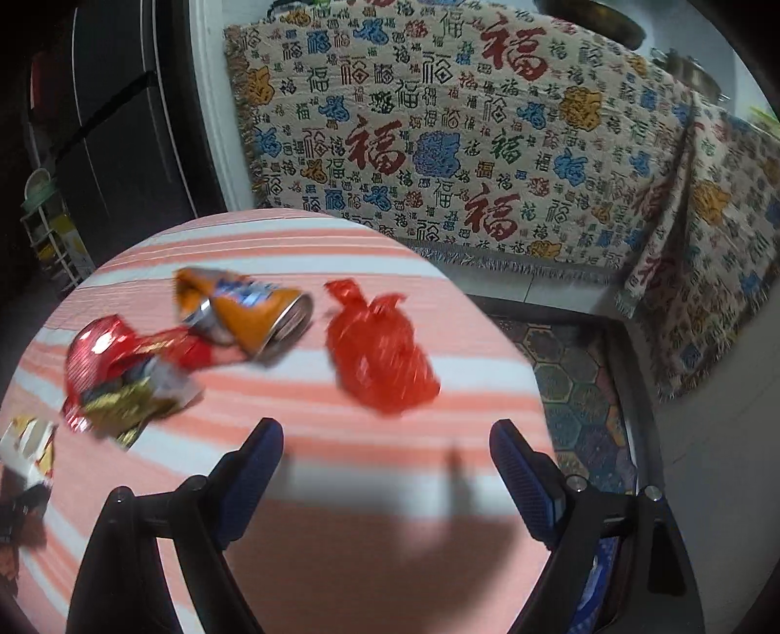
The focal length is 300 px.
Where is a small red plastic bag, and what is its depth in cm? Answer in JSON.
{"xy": [380, 356], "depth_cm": 16.3}
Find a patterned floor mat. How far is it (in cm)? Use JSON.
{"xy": [575, 371], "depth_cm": 72.4}
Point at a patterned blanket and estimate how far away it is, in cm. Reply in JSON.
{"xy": [463, 147], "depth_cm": 46.2}
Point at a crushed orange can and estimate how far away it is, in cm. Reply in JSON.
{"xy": [244, 317], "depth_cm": 15.6}
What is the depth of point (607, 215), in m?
0.481
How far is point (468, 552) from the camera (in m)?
0.118
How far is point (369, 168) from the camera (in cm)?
53.6
